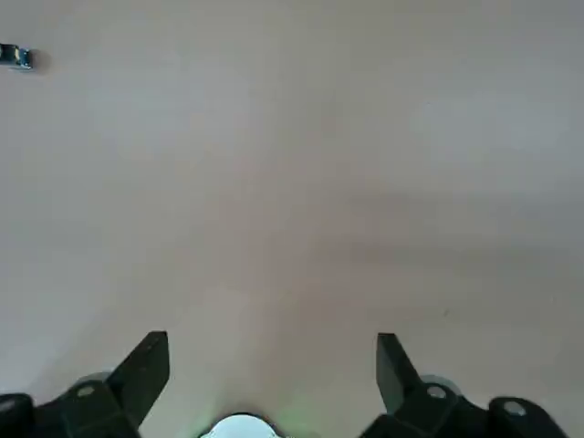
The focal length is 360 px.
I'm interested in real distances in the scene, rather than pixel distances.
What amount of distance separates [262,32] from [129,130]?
0.279 meters

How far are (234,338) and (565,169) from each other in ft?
2.250

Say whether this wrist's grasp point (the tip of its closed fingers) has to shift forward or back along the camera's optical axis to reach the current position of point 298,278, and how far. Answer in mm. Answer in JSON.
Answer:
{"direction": "forward", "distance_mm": 508}

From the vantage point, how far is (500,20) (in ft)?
1.884

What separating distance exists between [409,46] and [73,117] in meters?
0.578

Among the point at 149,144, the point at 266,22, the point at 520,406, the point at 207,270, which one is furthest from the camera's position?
the point at 207,270

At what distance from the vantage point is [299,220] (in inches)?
25.24

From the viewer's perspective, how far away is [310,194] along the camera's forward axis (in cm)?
63.2

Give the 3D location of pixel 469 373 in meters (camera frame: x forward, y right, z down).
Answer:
(0.713, 0.357, 0.304)

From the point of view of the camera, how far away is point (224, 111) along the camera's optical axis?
0.601 metres

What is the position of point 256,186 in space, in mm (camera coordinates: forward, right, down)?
(628, -65, -66)

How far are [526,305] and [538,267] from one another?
7.8cm

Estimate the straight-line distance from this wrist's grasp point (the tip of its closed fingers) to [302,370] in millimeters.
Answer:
600

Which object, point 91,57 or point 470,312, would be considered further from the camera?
point 470,312

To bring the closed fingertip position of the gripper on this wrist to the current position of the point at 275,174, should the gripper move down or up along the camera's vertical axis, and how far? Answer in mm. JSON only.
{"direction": "up", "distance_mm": 137}

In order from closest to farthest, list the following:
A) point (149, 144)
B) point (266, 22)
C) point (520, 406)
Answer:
1. point (520, 406)
2. point (266, 22)
3. point (149, 144)

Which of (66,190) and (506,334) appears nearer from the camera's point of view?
(66,190)

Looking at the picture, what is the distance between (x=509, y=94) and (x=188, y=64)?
0.545 metres

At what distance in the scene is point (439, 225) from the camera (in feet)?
2.121

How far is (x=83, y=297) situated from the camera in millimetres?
668

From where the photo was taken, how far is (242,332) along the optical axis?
686mm

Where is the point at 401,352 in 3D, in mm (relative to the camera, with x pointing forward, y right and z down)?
(120, 37, 44)

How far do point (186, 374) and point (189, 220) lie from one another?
1.035 ft

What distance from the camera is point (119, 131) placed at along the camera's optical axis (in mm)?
605

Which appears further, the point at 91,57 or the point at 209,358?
the point at 209,358

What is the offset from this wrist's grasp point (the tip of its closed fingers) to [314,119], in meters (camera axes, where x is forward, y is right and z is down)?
(0.449, 0.044, -0.229)

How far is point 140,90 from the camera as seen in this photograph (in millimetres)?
591
